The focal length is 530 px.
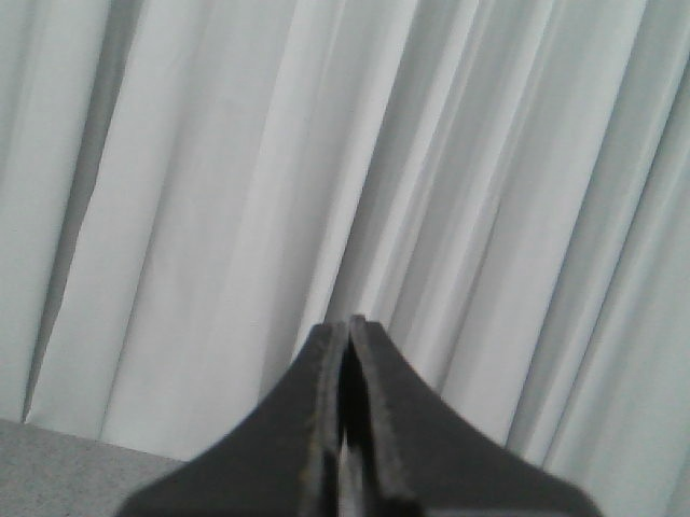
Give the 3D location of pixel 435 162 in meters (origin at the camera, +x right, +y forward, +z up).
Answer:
(0.125, 0.738, 0.101)

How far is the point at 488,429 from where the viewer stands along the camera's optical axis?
0.761 metres

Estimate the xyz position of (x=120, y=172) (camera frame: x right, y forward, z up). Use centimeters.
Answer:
(-27.1, 64.0, 7.4)

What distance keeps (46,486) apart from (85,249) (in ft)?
0.846

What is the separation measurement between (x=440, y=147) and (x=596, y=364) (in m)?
0.403

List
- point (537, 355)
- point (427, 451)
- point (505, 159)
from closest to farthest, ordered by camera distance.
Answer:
point (427, 451) → point (505, 159) → point (537, 355)

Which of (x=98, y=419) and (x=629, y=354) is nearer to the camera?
(x=98, y=419)

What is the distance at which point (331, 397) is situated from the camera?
0.086m

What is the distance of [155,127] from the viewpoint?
0.646 m

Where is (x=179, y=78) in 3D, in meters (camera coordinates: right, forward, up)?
(-0.202, 0.646, 0.190)

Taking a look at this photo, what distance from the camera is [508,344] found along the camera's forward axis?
76.7 centimetres

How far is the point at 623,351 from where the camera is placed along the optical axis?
2.698ft

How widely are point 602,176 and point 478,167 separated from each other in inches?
8.07

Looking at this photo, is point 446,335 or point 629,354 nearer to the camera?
point 446,335

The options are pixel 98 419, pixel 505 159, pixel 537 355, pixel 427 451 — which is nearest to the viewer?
pixel 427 451

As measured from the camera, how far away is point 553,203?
30.25 inches

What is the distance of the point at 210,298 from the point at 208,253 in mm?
59

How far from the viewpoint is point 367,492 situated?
0.075 m

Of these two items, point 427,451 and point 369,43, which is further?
point 369,43

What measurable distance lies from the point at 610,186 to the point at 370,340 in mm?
791

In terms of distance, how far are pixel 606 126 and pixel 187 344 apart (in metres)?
0.655

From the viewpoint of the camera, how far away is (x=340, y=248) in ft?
2.332

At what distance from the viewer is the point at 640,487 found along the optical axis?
2.752 feet
